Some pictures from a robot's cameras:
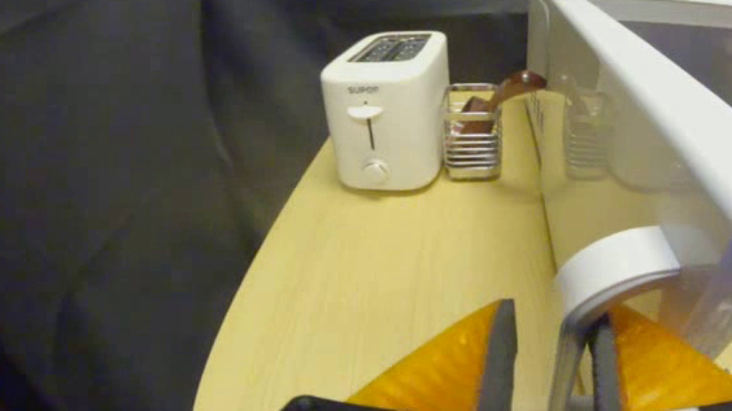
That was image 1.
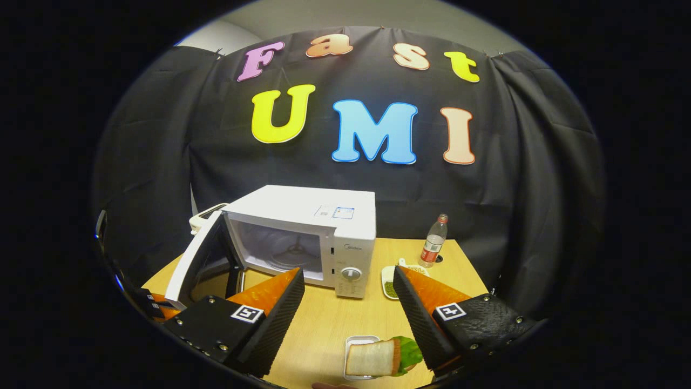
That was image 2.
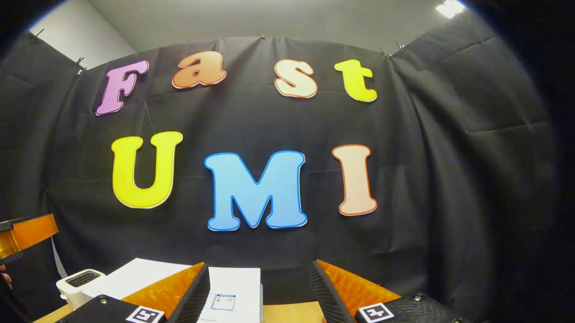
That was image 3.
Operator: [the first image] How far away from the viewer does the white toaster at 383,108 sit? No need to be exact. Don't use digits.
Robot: Forty-six centimetres
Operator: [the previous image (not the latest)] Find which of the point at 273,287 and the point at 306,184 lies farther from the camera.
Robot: The point at 306,184
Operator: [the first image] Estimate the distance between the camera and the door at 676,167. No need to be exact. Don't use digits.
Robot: Ten centimetres
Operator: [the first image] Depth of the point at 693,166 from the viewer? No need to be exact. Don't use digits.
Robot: Nine centimetres
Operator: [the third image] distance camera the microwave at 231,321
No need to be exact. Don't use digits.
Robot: Twenty-three centimetres
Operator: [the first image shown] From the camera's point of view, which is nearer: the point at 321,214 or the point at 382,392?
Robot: The point at 382,392
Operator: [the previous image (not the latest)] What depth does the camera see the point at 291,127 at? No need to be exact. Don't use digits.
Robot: Sixty-three centimetres
